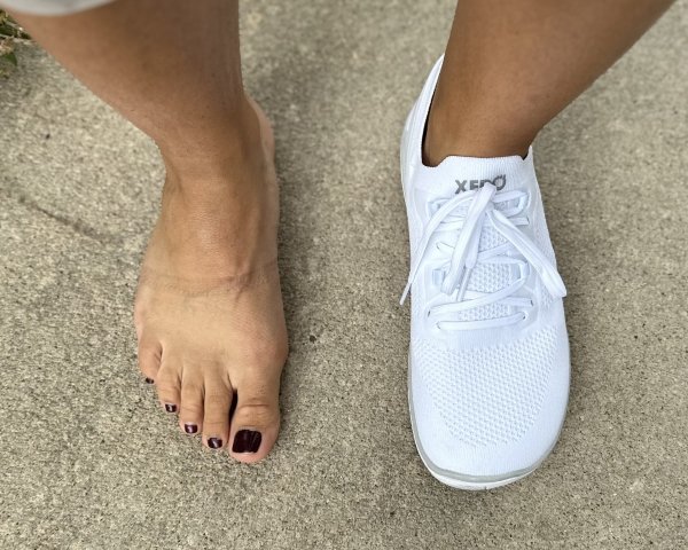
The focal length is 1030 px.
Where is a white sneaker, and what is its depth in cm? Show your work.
Position in the image: (481, 313)
Edge pixels: (439, 62), (498, 485)
Apparent size = √((498 − 439)² + (485 − 62)²) = 427 px
Actual size ≈ 25.0 cm
Distance from the camera = focal length × actual size / apparent size = 1030 × 25.0 / 427 = 60.3 cm
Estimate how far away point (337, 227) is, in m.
0.684
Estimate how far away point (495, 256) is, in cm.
60.5
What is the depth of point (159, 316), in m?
0.619
